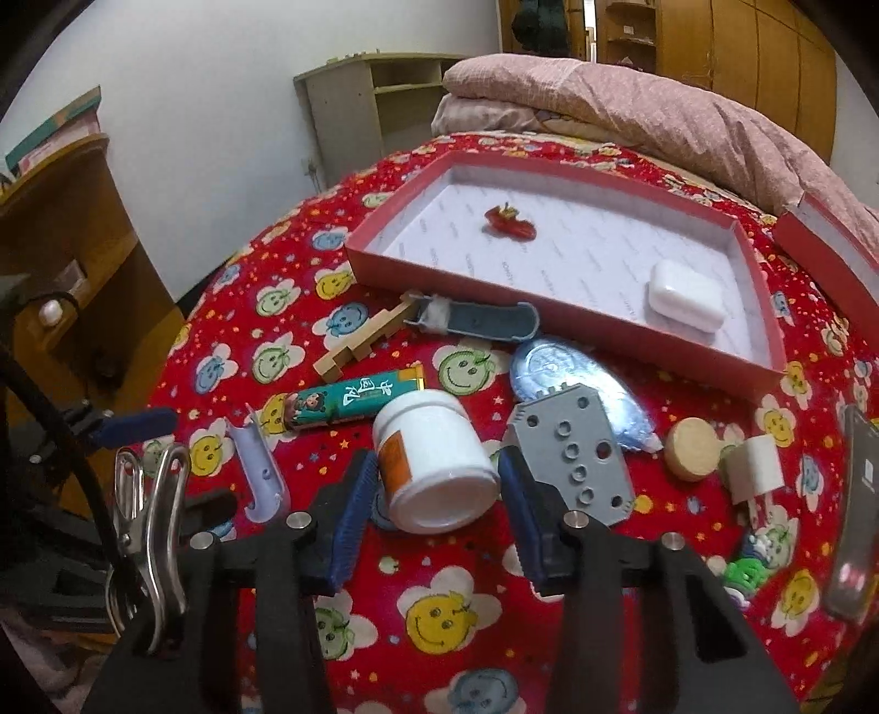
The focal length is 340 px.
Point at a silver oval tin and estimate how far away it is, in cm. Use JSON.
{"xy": [571, 378], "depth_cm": 15.1}
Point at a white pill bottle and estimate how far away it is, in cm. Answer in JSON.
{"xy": [433, 461], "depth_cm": 10.4}
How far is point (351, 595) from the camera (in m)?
0.12
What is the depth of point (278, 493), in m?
0.15
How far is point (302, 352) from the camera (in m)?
0.20
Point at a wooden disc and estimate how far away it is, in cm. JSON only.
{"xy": [693, 450], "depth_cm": 12.3}
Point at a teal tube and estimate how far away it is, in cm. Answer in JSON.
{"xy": [351, 402], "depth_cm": 16.3}
